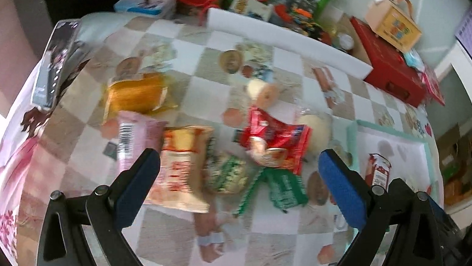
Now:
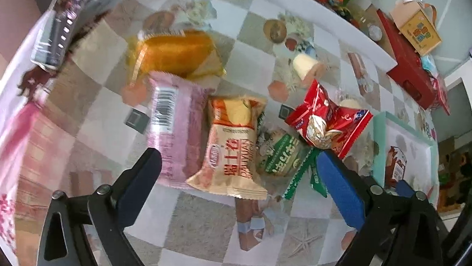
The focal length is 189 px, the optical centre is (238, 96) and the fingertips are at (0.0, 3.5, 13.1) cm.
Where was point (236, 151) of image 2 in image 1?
[178, 171]
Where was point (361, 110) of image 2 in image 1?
[301, 126]
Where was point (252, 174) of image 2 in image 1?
[193, 190]
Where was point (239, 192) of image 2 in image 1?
[187, 207]
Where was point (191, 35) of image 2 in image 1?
[146, 77]
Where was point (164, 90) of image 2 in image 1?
[126, 125]
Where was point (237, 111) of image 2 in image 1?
[183, 138]
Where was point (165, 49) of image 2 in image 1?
[125, 92]
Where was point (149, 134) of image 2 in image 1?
[118, 160]
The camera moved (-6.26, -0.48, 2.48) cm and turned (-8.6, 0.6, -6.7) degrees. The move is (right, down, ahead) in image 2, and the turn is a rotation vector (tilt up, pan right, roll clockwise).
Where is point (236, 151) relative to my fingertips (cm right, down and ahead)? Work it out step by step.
Match in image 1: (178, 171)
Lens distortion: too large to triangulate
Depth ≈ 14.5 cm
Right of the camera = (x − centre x) × depth ÷ focal length = (236 − 238) × 14.5 ÷ 189 = -0.2 cm
Down from the camera = (y − centre y) × depth ÷ focal length = (151 − 96) × 14.5 ÷ 189 = 4.2 cm
From the fingertips = (right, down, depth) − fingertips = (-0.2, 4.2, 14.5) − (0.0, 3.5, 13.1) = (-0.2, 0.7, 1.4) cm
If I closed now, would that point be between the fingertips? maybe
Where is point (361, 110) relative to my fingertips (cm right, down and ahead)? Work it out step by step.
Match in image 1: (301, 126)
Lens distortion: too large to triangulate
Depth ≈ 15.3 cm
Right of the camera ≈ 11.8 cm
Down from the camera ≈ 1.3 cm
From the fingertips = (right, down, depth) − fingertips = (11.8, 1.3, 15.3) − (0.0, 3.5, 13.1) = (11.8, -2.2, 2.2) cm
If I closed now, would that point be between the fingertips? no
